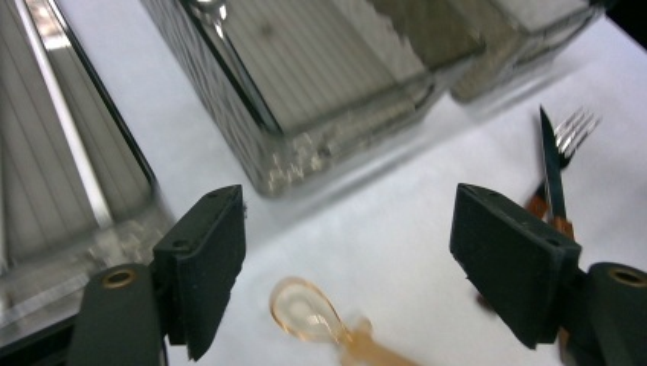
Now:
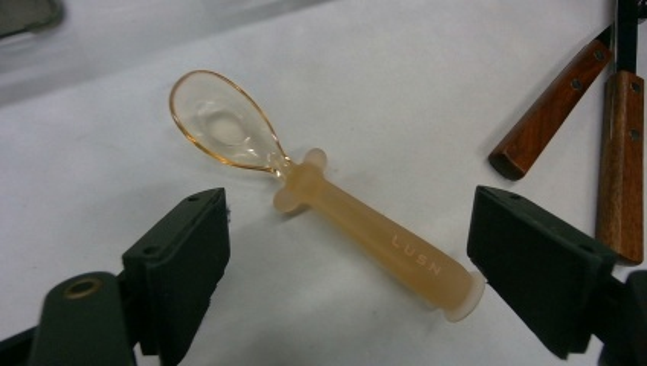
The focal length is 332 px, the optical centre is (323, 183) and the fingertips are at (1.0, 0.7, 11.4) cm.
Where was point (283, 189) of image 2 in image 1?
[345, 352]
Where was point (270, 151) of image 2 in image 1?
[335, 327]
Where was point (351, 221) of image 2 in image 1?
out of view
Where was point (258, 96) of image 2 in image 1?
[318, 282]
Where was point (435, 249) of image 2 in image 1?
out of view
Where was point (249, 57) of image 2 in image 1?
[306, 249]
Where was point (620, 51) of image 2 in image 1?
[553, 203]
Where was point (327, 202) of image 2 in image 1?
[378, 358]
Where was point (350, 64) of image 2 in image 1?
[374, 242]
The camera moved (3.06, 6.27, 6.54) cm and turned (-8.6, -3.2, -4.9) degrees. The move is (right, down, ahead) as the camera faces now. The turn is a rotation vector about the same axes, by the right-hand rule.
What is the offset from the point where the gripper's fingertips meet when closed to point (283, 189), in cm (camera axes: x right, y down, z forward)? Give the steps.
Same point in image 1: (345, 352)
Lens distortion: small
Corrected for the turn = (345, 352) rotated by (8.6, 3.2, 4.9) degrees = (350, 296)
Shift in y = 296 - 189 = 107 px
Pixels from centre = 296 - 183 = 113 px
Depth = (focal length × move down - pixels from centre × move ahead) / shift = (332 × 6.27 - 113 × 6.54) / 107 = (2081.64 - 739.02) / 107 = 1342.62 / 107 = 12.5 cm
Right of the camera = (x - centre x) × depth / focal length = (283 - 323) × 12.5 / 332 = -1.5 cm
Down from the camera = (y - centre y) × depth / focal length = (189 - 183) × 12.5 / 332 = 0.2 cm
From the fingertips = (right, down, depth) - fingertips = (-1.5, 0.2, 12.5) - (1.0, 0.7, 11.4) = (-2.5, -0.5, 1.1) cm
Would the fingertips close on that exact spot? maybe
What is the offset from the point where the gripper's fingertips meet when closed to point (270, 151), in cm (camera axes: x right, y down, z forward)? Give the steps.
Same point in image 1: (335, 327)
Lens distortion: small
Corrected for the turn = (335, 327) rotated by (8.6, 3.2, 4.9) degrees = (343, 273)
Shift in y = 273 - 151 = 122 px
Pixels from centre = 273 - 183 = 90 px
Depth = (focal length × move down - pixels from centre × move ahead) / shift = (332 × 6.27 - 90 × 6.54) / 122 = (2081.64 - 588.6) / 122 = 1493.04 / 122 = 12.2 cm
Right of the camera = (x - centre x) × depth / focal length = (270 - 323) × 12.2 / 332 = -1.9 cm
Down from the camera = (y - centre y) × depth / focal length = (151 - 183) × 12.2 / 332 = -1.2 cm
From the fingertips = (right, down, depth) - fingertips = (-1.9, -1.2, 12.2) - (1.0, 0.7, 11.4) = (-2.9, -1.9, 0.8) cm
Would the fingertips close on that exact spot? maybe
